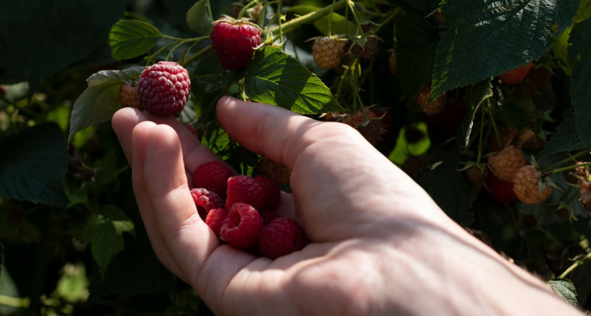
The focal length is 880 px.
1. Can you estimate how long the handful of raspberries @ 245,211 is?
5.6 centimeters.
2. Is the width of the red raspberry @ 163,88 above 4.3 centimeters? Reply YES or NO.
NO.
3. Depth reading at the green leaf @ 287,84?
38.5 centimeters.
4. How far away from the viewer does the handful of raspberries @ 245,211 sit?
37.2 centimeters.
5. Roughly how far is the handful of raspberries @ 245,211 from the green leaf @ 287,84 in the actual scene?
5.9 centimeters.
